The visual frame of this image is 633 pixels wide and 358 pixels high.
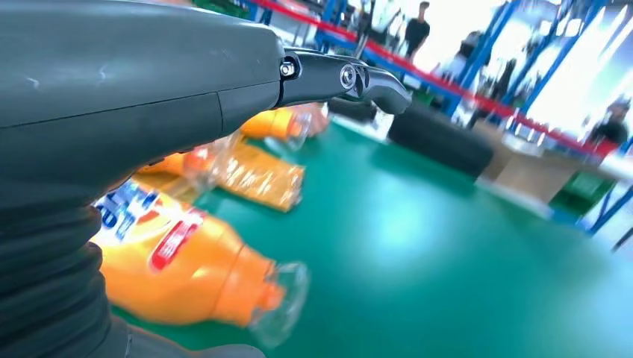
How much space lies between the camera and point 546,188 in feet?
3.03
